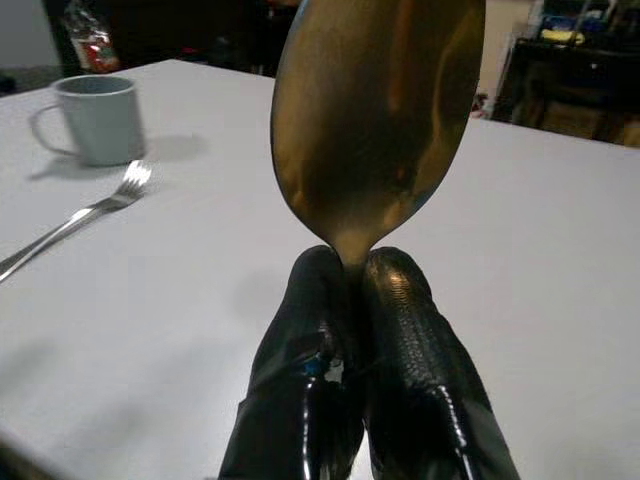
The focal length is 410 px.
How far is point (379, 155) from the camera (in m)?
0.09
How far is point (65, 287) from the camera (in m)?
0.28
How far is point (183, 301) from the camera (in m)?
0.28
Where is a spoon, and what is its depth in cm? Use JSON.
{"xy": [376, 82], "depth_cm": 8.3}
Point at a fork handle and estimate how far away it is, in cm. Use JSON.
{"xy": [85, 215], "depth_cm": 35.6}
